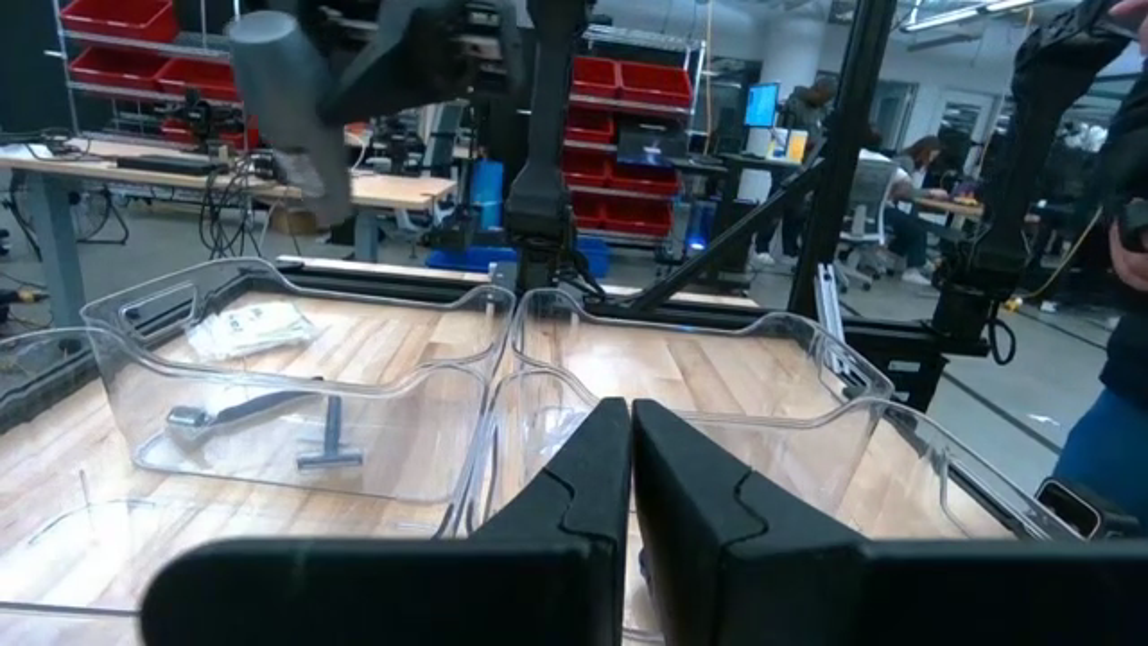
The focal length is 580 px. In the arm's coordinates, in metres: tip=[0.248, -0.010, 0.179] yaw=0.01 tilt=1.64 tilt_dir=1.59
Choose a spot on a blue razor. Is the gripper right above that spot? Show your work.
Blue razor: pixel (244, 408)
Spot straight below the gripper: below the picture
Error right in the picture ≈ -0.218 m
Error up in the picture ≈ 0.256 m
Picture right, in the arm's axes = (cos(yaw), sin(yaw)) = (cos(0.01), sin(0.01)) = (1.000, 0.010)
Picture up, in the arm's axes = (-sin(yaw), cos(yaw)) = (-0.010, 1.000)
Move = error right * picture right + error up * picture up = -0.218 * (1.000, 0.010) + 0.256 * (-0.010, 1.000) = (-0.221, 0.254) m
Target = tip + move = (0.248, -0.010) + (-0.221, 0.254) = (0.027, 0.244) m
Distance to move = sqrt((-0.221)^2 + 0.254^2) = 0.337 m
Lined up (within 0.02 m)? 0.337 >= 0.02, so no
